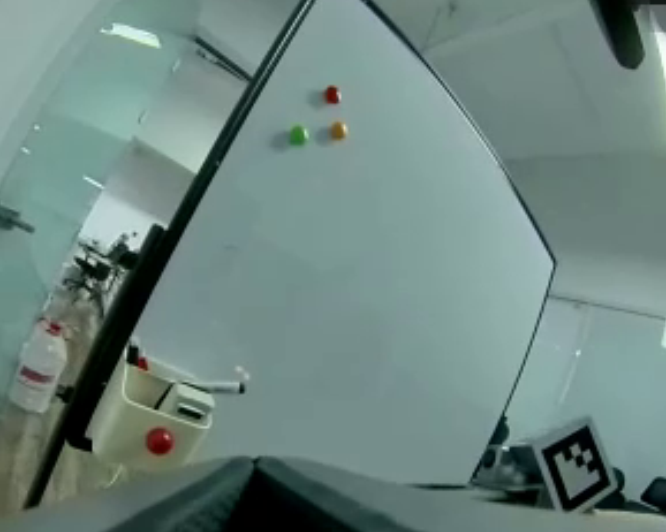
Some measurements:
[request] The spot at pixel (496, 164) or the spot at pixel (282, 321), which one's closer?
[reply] spot at pixel (282, 321)
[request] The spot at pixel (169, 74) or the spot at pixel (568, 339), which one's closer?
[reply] spot at pixel (169, 74)
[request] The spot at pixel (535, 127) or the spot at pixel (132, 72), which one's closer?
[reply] spot at pixel (132, 72)
